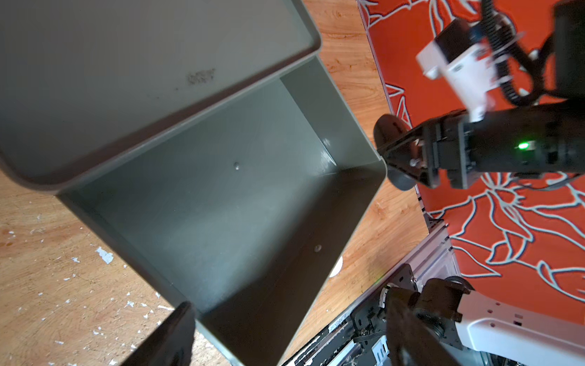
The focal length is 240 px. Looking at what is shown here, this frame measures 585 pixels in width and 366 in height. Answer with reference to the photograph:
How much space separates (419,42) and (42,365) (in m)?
0.84

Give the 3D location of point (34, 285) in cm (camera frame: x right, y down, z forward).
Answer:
(-25.4, 9.4, 23.0)

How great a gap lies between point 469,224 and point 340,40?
55.2cm

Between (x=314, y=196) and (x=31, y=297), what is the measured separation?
0.29m

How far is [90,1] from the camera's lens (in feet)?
0.36

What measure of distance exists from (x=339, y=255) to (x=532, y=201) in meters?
0.59

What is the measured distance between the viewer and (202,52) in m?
0.14

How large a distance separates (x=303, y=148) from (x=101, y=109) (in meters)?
0.17

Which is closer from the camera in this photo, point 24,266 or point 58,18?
point 58,18

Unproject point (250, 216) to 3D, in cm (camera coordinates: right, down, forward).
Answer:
(-3.7, 2.8, 20.8)

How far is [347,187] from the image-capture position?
10.03 inches

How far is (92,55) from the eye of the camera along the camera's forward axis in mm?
109

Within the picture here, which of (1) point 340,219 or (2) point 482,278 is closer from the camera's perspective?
(1) point 340,219

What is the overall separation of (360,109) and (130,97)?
0.51 metres

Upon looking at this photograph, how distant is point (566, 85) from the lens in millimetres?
177

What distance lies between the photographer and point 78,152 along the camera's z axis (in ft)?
0.33

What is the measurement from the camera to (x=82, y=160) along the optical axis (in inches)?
3.99

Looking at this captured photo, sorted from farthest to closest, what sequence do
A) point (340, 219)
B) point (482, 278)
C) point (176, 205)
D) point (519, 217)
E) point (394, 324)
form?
point (482, 278)
point (519, 217)
point (340, 219)
point (176, 205)
point (394, 324)

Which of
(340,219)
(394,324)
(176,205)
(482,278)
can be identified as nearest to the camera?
(394,324)

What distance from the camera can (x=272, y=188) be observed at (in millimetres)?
224

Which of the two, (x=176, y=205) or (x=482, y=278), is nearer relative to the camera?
(x=176, y=205)

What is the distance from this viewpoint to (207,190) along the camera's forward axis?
0.622 ft

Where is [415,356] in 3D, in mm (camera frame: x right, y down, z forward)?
(38, 50, 74)
